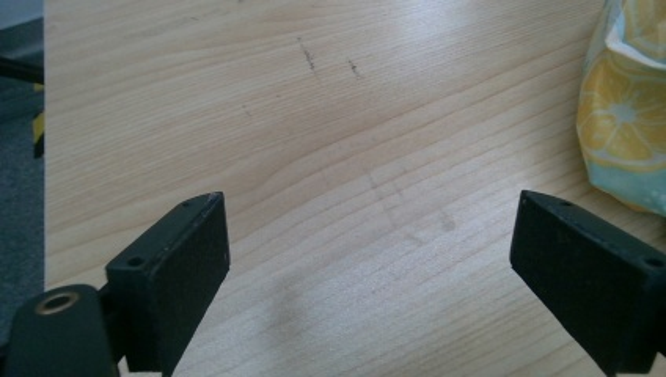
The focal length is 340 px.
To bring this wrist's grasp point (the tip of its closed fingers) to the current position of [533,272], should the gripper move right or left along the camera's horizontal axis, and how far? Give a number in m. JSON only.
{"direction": "right", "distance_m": 0.042}

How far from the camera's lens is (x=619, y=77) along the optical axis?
13.6 centimetres

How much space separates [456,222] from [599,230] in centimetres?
7.1

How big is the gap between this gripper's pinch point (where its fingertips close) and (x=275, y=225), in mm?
51

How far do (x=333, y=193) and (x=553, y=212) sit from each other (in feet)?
0.297

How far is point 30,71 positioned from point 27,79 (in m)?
0.028

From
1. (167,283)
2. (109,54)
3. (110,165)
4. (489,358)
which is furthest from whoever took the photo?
(109,54)

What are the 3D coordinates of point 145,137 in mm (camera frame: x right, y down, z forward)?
(-100, -27, 180)

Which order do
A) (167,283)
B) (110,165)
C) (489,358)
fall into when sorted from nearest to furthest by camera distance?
(167,283)
(489,358)
(110,165)

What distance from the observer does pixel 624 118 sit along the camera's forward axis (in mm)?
132

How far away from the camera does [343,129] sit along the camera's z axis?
17.1 cm

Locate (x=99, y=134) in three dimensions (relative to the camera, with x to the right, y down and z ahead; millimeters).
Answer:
(-127, -30, 183)

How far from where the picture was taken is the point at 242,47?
0.206 meters

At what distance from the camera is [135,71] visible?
8.06 inches

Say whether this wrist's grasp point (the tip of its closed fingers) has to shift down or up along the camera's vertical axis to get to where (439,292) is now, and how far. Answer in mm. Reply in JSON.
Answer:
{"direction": "down", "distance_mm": 33}

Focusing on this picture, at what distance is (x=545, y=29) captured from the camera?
194 millimetres

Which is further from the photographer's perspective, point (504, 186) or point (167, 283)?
point (504, 186)

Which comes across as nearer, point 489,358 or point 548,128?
point 489,358

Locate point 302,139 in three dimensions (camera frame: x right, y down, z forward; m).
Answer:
(-0.015, -0.025, 0.170)

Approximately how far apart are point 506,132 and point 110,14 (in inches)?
10.39

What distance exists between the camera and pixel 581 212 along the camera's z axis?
0.080m

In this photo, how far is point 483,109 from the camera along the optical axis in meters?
0.170

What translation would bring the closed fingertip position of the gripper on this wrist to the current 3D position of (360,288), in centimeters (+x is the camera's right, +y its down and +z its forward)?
(0.1, 3.2, 2.0)

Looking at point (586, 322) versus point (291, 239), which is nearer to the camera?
point (586, 322)

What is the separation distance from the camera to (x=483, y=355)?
0.119m

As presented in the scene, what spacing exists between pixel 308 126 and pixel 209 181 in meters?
0.056

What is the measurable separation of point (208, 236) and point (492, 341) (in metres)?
0.104
